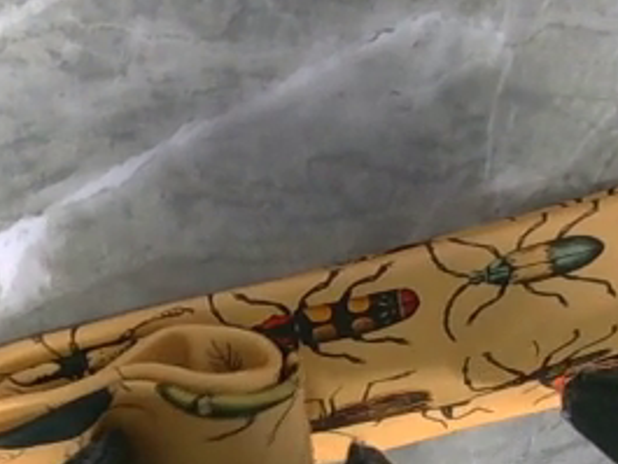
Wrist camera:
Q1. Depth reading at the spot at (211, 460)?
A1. Approximately 13.7 cm.

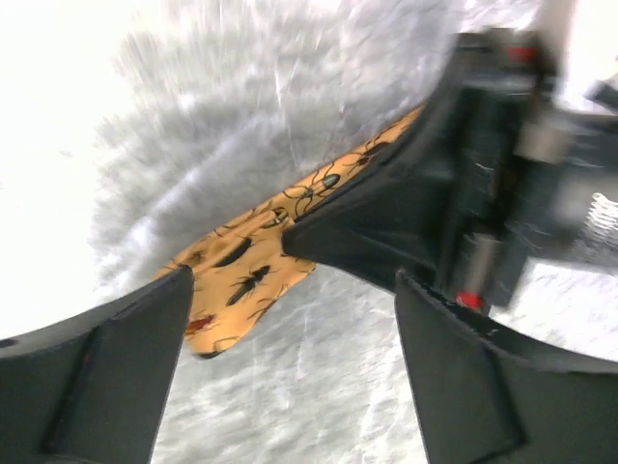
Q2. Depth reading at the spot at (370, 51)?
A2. Approximately 20.4 cm.

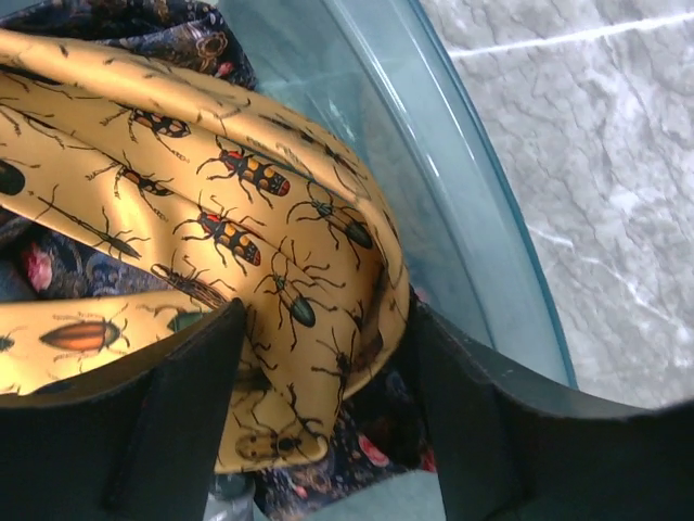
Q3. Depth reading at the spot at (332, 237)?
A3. Approximately 12.9 cm.

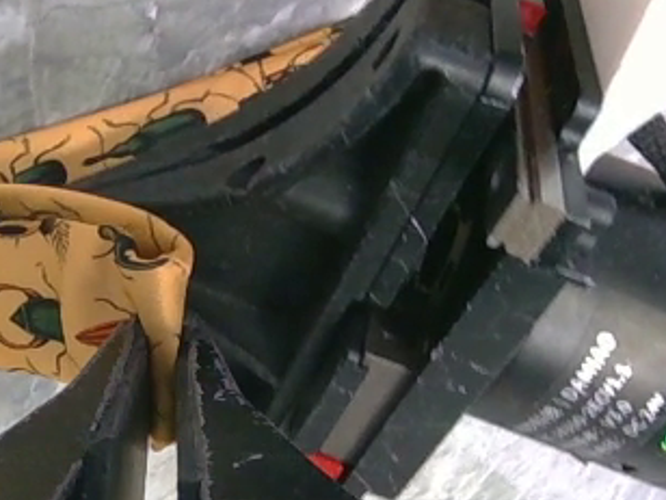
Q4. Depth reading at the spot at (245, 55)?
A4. Approximately 22.9 cm.

